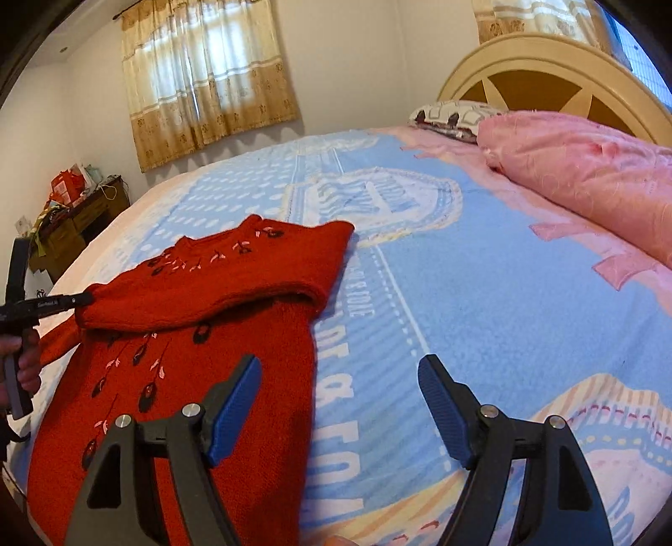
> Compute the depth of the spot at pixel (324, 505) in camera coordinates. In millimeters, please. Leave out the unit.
89
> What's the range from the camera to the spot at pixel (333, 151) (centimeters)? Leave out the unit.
73.9
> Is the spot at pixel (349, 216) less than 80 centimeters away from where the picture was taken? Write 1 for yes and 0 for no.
1
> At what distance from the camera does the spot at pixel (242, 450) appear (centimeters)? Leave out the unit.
11.6
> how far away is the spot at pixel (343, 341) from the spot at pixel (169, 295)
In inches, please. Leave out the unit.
8.4
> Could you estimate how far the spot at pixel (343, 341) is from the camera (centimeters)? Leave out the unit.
17.9
